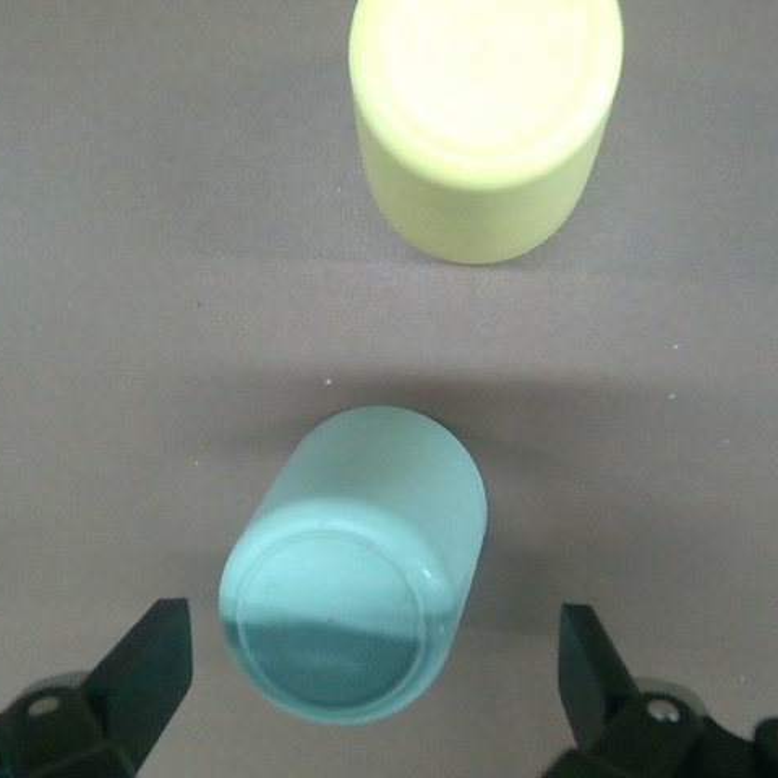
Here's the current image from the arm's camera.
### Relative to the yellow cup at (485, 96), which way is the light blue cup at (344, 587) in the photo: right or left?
left

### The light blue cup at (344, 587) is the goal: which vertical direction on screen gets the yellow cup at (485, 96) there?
down

